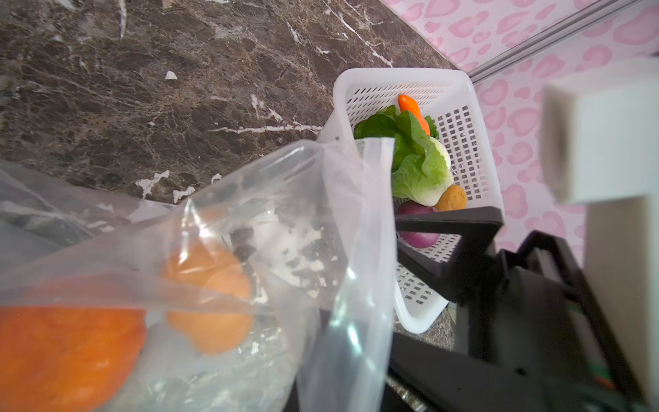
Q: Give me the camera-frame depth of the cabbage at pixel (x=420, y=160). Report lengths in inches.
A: 11.3 inches
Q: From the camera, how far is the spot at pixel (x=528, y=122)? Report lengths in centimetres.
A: 63.2 centimetres
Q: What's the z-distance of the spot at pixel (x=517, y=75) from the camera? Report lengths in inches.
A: 25.7 inches
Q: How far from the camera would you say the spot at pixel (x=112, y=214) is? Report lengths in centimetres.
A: 19.2 centimetres
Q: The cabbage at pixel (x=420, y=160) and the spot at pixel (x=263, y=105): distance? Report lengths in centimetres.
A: 20.6 centimetres
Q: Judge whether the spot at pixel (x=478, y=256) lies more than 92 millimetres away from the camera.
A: Yes
